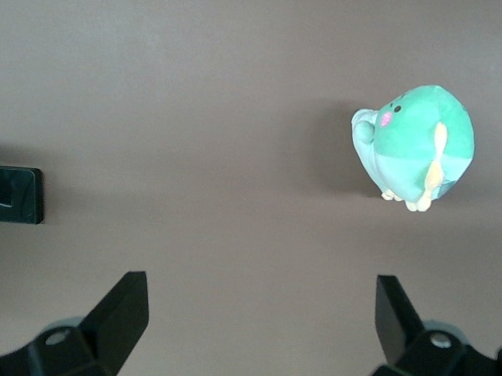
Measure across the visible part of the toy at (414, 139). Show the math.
Actual size ≈ 11.0 cm
Opposite edges: (398, 98), (437, 197)
Apparent size = √((437 - 398)² + (197 - 98)²) = 106 px
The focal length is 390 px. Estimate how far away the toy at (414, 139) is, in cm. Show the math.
Distance from the camera = focal length × actual size / apparent size = 390 × 11.0 / 106 = 40.5 cm
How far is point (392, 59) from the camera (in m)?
0.550
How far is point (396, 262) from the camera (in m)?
0.586
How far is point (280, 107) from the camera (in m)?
0.562
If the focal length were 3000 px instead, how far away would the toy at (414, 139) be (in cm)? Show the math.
Distance from the camera = focal length × actual size / apparent size = 3000 × 11.0 / 106 = 311.3 cm
